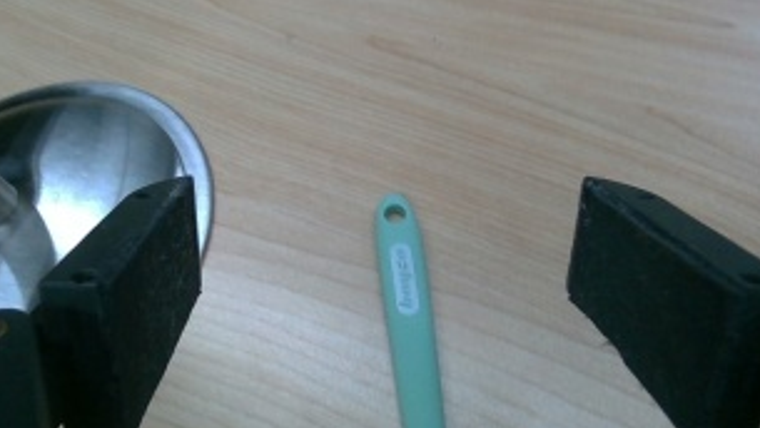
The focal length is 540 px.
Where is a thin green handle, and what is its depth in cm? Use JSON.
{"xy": [412, 334], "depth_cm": 16.4}
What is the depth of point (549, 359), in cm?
16.2
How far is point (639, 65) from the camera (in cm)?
21.9
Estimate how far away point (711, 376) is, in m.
0.07
